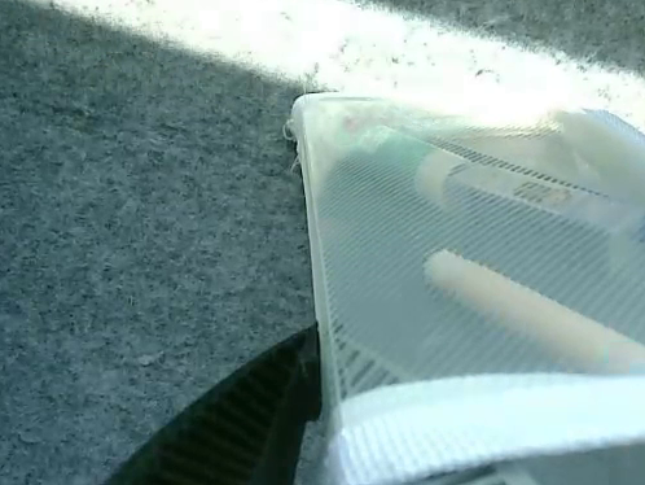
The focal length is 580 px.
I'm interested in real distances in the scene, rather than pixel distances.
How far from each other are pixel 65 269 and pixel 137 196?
5.4cm

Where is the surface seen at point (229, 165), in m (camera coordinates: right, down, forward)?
(-0.050, -0.042, 0.319)

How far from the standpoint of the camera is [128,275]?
315 millimetres

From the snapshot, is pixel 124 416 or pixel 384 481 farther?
pixel 124 416

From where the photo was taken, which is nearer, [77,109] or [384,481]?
[384,481]

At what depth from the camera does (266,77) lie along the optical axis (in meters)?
0.320

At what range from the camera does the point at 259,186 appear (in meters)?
0.320

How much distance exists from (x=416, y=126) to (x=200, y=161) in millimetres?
121

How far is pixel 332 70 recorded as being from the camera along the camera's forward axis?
323 mm

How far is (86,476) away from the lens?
312 mm

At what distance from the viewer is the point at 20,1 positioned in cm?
32.0

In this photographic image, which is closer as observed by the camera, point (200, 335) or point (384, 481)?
point (384, 481)

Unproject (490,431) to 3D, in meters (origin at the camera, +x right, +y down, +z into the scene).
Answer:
(0.027, 0.030, 0.092)

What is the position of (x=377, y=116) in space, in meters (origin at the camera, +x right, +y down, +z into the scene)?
(0.031, -0.071, 0.328)

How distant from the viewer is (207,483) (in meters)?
0.088

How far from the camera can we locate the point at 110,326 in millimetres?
314

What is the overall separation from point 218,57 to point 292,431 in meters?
0.253

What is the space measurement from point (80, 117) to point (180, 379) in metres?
0.150

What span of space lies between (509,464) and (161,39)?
11.57 inches

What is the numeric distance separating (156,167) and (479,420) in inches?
10.26

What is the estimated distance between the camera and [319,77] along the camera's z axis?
0.323m
